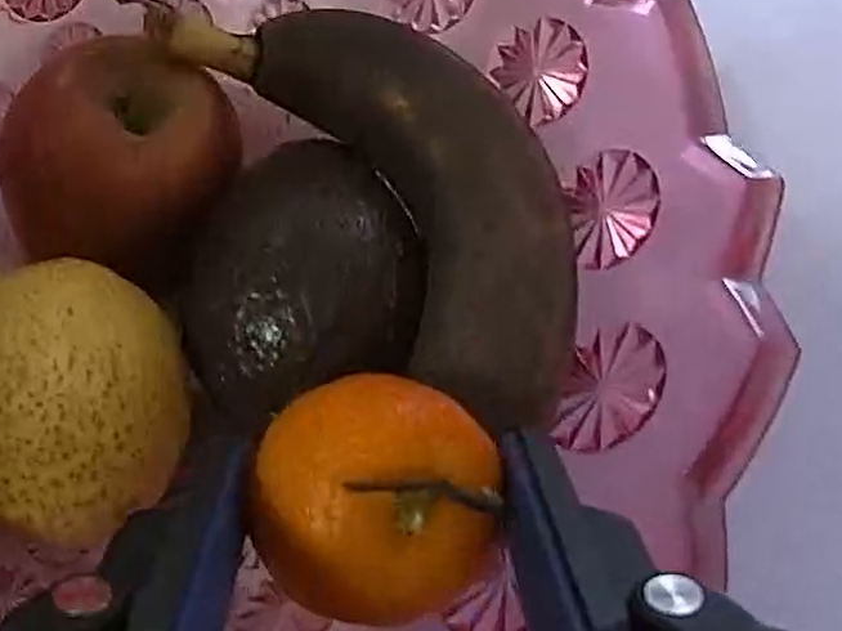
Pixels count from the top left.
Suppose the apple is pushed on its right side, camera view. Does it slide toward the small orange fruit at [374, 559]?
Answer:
no
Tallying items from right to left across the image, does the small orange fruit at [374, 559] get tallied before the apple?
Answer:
yes
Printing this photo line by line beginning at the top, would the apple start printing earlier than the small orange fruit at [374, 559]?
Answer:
yes
